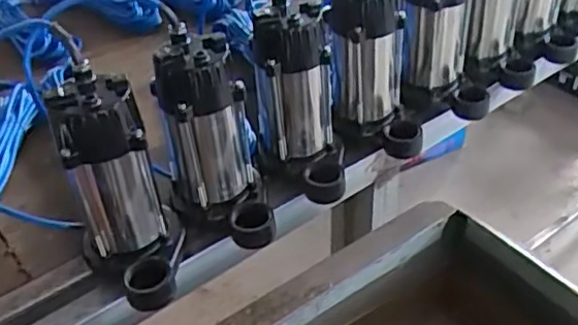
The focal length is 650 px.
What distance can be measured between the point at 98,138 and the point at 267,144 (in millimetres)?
299

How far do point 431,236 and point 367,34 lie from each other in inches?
11.12

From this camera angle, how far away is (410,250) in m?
0.84

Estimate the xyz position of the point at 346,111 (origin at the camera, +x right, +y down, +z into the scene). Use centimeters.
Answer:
(8.7, -7.7, 98.8)

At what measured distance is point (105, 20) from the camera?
1424mm

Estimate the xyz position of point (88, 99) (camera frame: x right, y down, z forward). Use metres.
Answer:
(-0.208, -0.065, 0.677)

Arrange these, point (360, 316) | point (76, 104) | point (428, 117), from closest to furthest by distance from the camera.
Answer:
point (76, 104)
point (360, 316)
point (428, 117)

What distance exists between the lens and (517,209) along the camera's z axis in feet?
6.80

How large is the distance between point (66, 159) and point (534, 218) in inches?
67.31

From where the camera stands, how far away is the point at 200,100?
754 millimetres

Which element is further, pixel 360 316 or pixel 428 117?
pixel 428 117

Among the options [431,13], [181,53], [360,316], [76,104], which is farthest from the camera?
[431,13]

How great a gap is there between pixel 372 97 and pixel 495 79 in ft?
0.88

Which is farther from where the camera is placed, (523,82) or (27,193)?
(523,82)

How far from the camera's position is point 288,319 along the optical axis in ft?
2.45

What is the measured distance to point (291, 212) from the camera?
35.45 inches

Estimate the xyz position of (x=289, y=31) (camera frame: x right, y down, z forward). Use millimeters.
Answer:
(1, -158, 780)

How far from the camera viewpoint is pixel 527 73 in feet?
3.49

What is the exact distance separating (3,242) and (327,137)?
1.489ft

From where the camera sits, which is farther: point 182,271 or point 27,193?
point 27,193

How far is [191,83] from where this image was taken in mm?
734

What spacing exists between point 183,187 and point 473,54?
1.805ft

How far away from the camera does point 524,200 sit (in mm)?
2094
